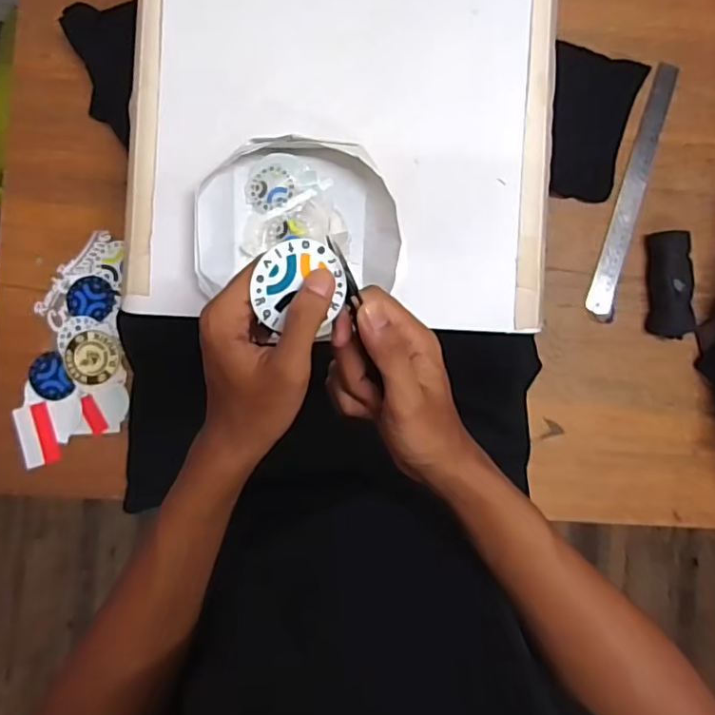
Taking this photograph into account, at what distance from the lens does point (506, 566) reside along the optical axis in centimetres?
41.1

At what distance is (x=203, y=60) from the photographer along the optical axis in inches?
19.99

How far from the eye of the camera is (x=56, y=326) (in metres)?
0.674

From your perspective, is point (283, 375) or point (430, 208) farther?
point (430, 208)

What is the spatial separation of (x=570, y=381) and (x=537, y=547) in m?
0.387

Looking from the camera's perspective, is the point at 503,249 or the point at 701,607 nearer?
the point at 503,249

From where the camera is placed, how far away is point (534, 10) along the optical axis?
1.757ft

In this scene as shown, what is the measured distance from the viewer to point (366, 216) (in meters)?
0.530

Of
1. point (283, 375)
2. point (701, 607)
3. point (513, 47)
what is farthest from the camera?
point (701, 607)

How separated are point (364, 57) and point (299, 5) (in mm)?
79

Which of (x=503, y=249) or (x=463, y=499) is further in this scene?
(x=503, y=249)

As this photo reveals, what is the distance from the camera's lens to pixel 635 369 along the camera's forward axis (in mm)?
756

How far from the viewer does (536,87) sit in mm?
545

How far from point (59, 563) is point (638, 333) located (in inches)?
56.12

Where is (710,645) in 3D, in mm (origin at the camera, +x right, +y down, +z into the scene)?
(889, 714, 1681)

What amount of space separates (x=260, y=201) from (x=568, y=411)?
0.467 metres

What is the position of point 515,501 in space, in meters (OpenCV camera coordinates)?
(0.099, 0.089, 0.400)

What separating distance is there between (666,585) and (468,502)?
1500 mm

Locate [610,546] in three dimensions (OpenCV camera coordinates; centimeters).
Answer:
(64.0, 46.8, 163.6)

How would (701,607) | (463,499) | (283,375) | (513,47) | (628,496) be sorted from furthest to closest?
(701,607)
(628,496)
(513,47)
(463,499)
(283,375)

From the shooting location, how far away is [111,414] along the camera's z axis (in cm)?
69.2

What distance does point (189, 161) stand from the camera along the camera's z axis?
0.520 meters

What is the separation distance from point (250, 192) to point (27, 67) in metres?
0.370
